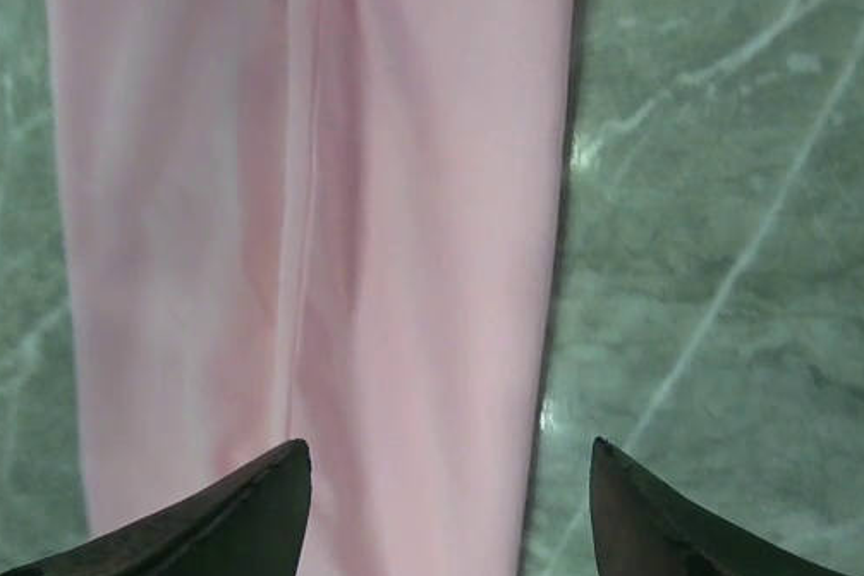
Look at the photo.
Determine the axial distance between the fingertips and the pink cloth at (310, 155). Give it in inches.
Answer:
5.3in
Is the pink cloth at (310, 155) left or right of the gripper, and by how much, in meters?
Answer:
0.054m to the left
